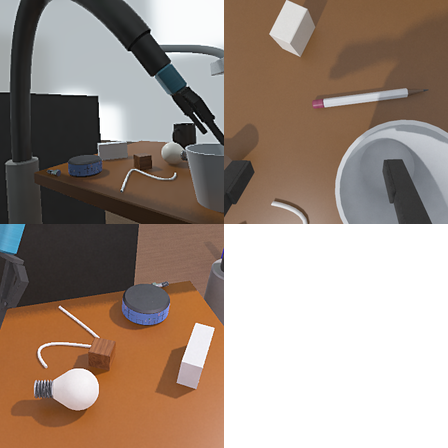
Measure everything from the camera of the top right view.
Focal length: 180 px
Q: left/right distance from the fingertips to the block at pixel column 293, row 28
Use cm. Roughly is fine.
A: Left 3 cm
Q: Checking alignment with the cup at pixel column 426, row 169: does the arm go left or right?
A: Right
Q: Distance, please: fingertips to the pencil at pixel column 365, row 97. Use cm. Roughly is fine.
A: About 10 cm
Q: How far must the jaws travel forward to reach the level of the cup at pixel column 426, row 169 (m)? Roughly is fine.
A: About 0.04 m
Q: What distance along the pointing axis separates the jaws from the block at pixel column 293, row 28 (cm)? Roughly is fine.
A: About 12 cm
